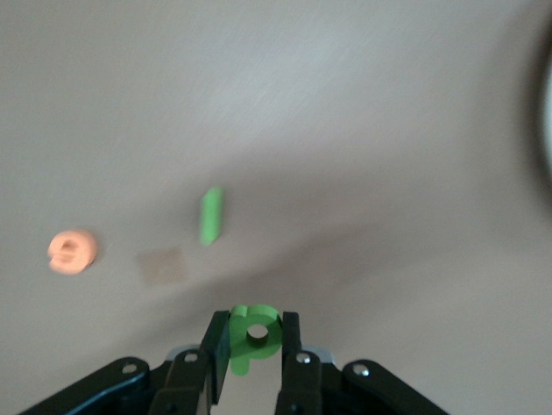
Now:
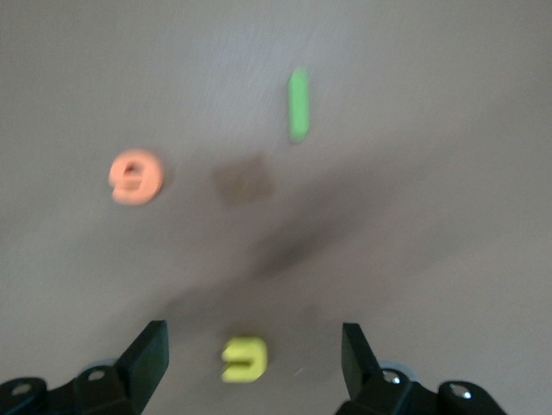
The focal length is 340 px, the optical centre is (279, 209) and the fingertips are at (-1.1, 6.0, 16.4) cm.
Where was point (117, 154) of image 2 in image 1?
[57, 234]
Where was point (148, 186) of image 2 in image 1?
[80, 261]
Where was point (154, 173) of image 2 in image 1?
[86, 251]
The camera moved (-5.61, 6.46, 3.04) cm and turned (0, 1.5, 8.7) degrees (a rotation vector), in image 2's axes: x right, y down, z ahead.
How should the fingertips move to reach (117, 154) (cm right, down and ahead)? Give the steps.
In image 1: (57, 234)
Lens distortion: small
Corrected for the turn = (57, 234) rotated by (0, -1.5, -8.7) degrees = (51, 269)
Disparity in y = 269 - 154 = 115 px
Pixels from centre = 269 - 209 = 60 px
Depth = (focal length * move down - pixels from centre * move ahead) / disparity = (340 * 6.46 - 60 * 3.04) / 115 = (2196.4 - 182.4) / 115 = 2014 / 115 = 17.5 cm
Right of the camera = (x - centre x) * depth / focal length = (117 - 279) * 17.5 / 340 = -8.3 cm
Down from the camera = (y - centre y) * depth / focal length = (154 - 209) * 17.5 / 340 = -2.8 cm
From the fingertips = (right, down, depth) - fingertips = (-8.3, -2.8, 17.5) - (-1.1, 6.0, 16.4) = (-7.2, -8.8, 1.1) cm
If I closed now, would that point be between the fingertips? no
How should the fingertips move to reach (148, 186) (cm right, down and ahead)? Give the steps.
In image 1: (80, 261)
Lens distortion: small
Corrected for the turn = (80, 261) rotated by (0, -1.5, -8.7) degrees = (78, 292)
Disparity in y = 292 - 186 = 106 px
Pixels from centre = 292 - 209 = 83 px
Depth = (focal length * move down - pixels from centre * move ahead) / disparity = (340 * 6.46 - 83 * 3.04) / 106 = (2196.4 - 252.32) / 106 = 1944.08 / 106 = 18.3 cm
Right of the camera = (x - centre x) * depth / focal length = (148 - 279) * 18.3 / 340 = -7.1 cm
Down from the camera = (y - centre y) * depth / focal length = (186 - 209) * 18.3 / 340 = -1.2 cm
From the fingertips = (right, down, depth) - fingertips = (-7.1, -1.2, 18.3) - (-1.1, 6.0, 16.4) = (-6.0, -7.2, 1.9) cm
If I closed now, would that point be between the fingertips? no
